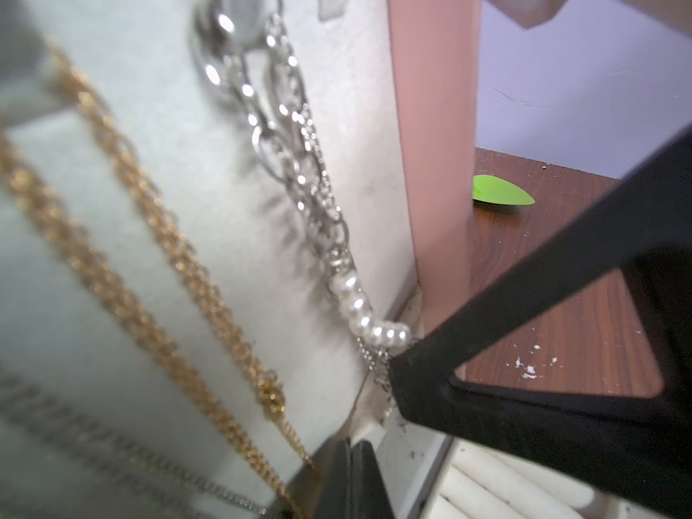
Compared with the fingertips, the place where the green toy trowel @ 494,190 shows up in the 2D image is higher.
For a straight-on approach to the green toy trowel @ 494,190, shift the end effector 19.5 cm to the right and 1.2 cm up.
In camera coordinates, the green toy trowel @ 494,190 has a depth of 38.2 cm.
